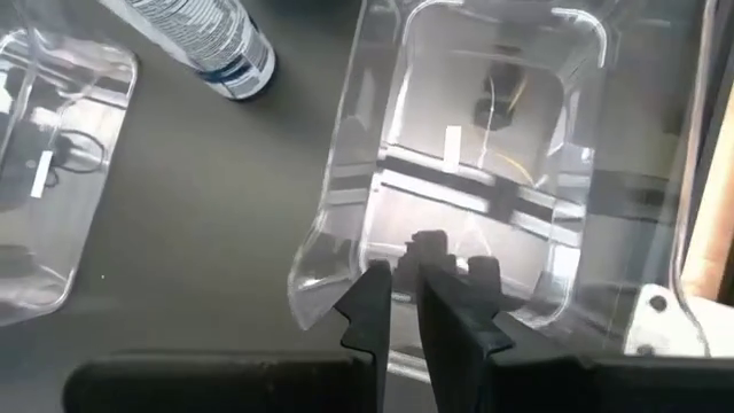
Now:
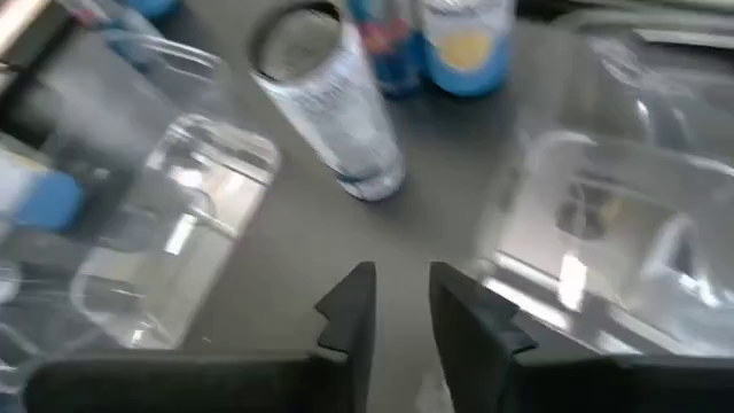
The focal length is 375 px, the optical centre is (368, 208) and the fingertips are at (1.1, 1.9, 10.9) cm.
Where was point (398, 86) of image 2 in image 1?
out of view
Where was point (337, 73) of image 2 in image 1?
out of view
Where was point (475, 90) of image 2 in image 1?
out of view
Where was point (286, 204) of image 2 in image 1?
[153, 120]
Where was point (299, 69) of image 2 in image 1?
out of view
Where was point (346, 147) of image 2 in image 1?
[194, 36]
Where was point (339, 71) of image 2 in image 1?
out of view
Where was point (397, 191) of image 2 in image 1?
[269, 81]
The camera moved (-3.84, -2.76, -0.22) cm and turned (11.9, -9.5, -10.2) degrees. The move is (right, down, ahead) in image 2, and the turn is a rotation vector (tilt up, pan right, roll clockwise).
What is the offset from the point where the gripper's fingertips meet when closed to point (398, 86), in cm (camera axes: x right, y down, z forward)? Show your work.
Same point in image 1: out of view, so can't triangulate
Depth by eye: about 33.6 cm
Right of the camera = (x - centre x) * depth / focal length = (398 - 368) * 33.6 / 375 = 2.7 cm
Down from the camera = (y - centre y) * depth / focal length = (86 - 208) * 33.6 / 375 = -10.9 cm
From the fingertips = (right, down, depth) - fingertips = (2.7, -10.9, 33.6) - (1.1, 1.9, 10.9) = (1.6, -12.8, 22.7) cm
Is that point where the fingertips would close? no
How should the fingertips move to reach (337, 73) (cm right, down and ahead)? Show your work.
Same point in image 1: out of view, so can't triangulate
Depth by eye: about 18.5 cm
Right of the camera = (x - centre x) * depth / focal length = (337 - 368) * 18.5 / 375 = -1.5 cm
Down from the camera = (y - centre y) * depth / focal length = (73 - 208) * 18.5 / 375 = -6.7 cm
From the fingertips = (right, down, depth) - fingertips = (-1.5, -6.7, 18.5) - (1.1, 1.9, 10.9) = (-2.6, -8.6, 7.6) cm
Is that point where the fingertips would close? no
